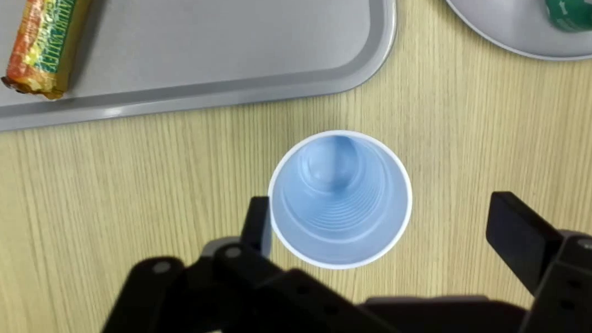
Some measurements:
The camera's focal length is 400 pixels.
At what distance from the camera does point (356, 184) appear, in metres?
0.360 m
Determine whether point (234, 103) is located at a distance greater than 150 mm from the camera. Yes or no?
yes
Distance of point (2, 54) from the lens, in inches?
13.7 in
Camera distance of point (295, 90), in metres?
0.340 m
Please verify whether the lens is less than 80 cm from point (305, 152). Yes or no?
yes
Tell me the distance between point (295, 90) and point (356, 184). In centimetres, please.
9.9 cm
